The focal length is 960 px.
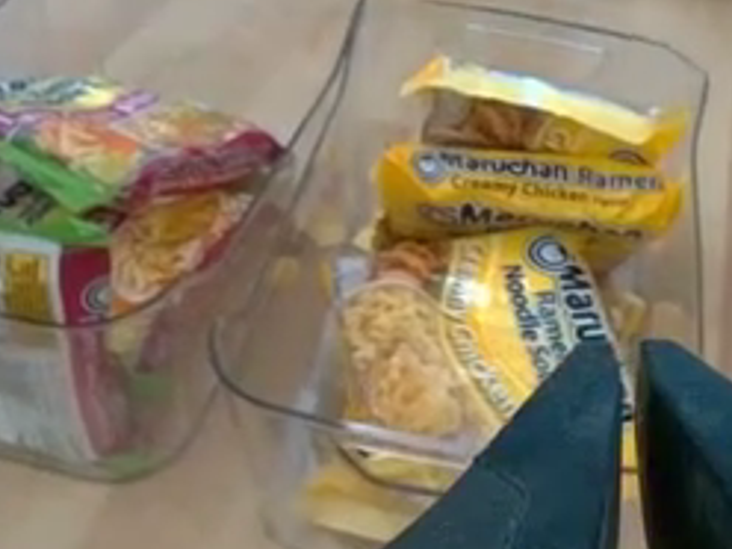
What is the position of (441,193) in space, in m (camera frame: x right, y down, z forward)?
(0.031, -0.033, 0.385)

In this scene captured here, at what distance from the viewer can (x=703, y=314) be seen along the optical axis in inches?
18.38

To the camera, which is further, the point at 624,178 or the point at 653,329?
the point at 653,329

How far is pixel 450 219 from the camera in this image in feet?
1.31

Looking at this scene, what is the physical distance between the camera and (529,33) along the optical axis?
0.63m

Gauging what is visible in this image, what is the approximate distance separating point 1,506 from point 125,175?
5.26 inches

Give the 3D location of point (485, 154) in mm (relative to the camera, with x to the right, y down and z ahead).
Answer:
(50, -49, 390)

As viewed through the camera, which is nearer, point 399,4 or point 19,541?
point 19,541

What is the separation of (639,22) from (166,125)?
14.52 inches

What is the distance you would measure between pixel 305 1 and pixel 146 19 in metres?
0.10

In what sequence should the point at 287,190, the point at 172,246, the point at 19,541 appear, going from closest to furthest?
the point at 19,541 < the point at 172,246 < the point at 287,190

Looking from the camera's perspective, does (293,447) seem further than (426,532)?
Yes

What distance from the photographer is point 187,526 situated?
0.38 metres

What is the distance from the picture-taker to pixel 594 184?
15.32 inches

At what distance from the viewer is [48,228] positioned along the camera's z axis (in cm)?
31.3

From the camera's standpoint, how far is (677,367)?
3.68 inches

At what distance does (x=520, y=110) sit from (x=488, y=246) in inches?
2.26

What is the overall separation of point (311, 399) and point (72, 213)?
0.397 ft

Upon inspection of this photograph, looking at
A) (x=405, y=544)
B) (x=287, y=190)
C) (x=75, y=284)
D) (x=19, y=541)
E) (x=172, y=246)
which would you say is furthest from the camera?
(x=287, y=190)

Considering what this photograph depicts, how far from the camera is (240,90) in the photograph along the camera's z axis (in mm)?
581

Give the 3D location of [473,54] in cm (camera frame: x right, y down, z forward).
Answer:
(7.1, -14.4, 61.7)

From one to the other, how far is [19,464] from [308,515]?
4.54 inches

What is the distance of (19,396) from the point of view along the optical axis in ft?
1.17
